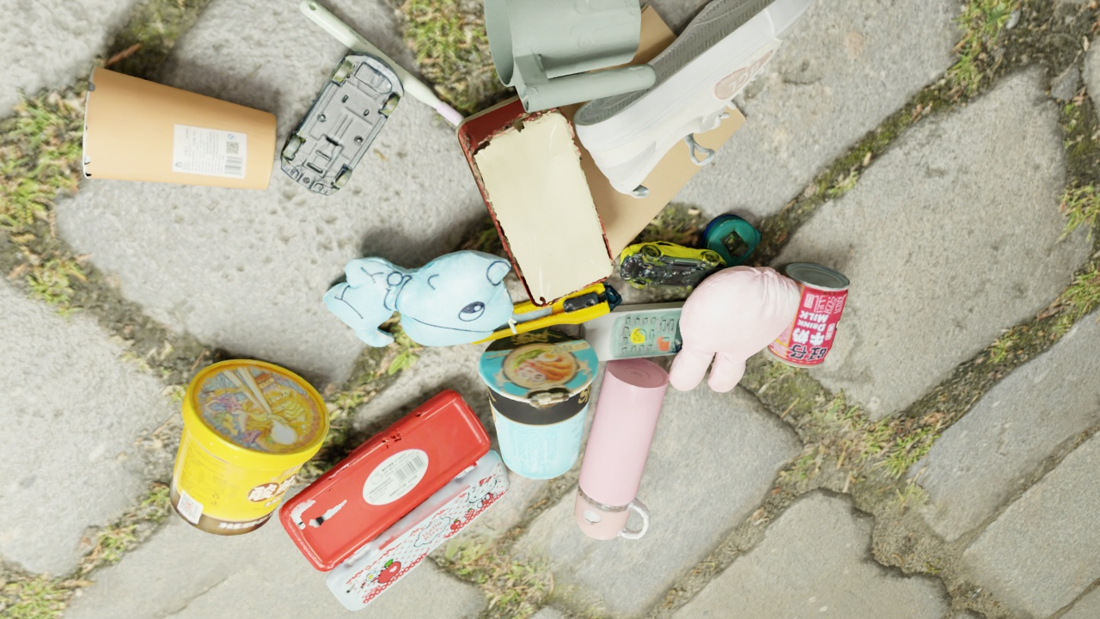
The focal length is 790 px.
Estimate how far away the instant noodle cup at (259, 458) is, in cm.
68.6
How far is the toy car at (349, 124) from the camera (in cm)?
61.8
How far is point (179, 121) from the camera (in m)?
0.539
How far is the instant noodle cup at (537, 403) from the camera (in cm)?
76.1
